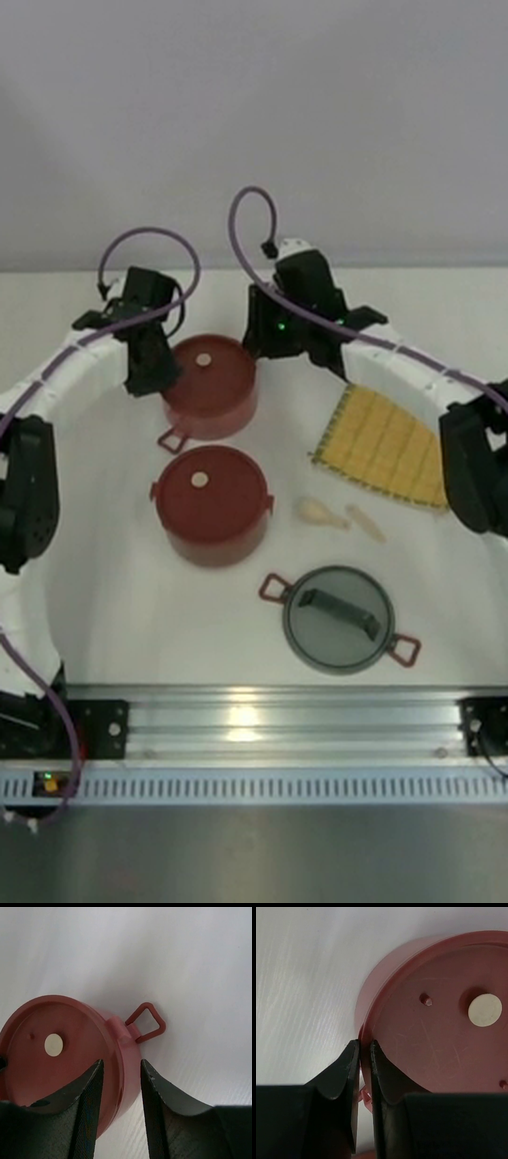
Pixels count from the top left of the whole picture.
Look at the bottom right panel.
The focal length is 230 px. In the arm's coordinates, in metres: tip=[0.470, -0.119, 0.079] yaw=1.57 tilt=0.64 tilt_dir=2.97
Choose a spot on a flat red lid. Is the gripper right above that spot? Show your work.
Flat red lid: at (449, 1034)
Where the gripper would land: (356, 1021)
Error right in the picture ≈ 0.055 m
Error up in the picture ≈ 0.006 m (measured parallel to the ground, though from here the point appears below the landing spot)
Picture right, in the arm's axes = (cos(yaw), sin(yaw)) = (cos(1.57), sin(1.57)) = (0.001, 1.000)
Picture up, in the arm's axes = (-sin(yaw), cos(yaw)) = (-1.000, 0.001)
Move = error right · picture right + error up · picture up = 0.055 · (0.001, 1.000) + 0.006 · (-1.000, 0.001) = (-0.006, 0.055) m
Target = tip + move = (0.470, -0.119) + (-0.006, 0.055) = (0.464, -0.064) m
Distance to move = √((-0.006)² + 0.055²) = 0.055 m
Lined up (within 0.02 m)? 0.055 ≥ 0.02, so no
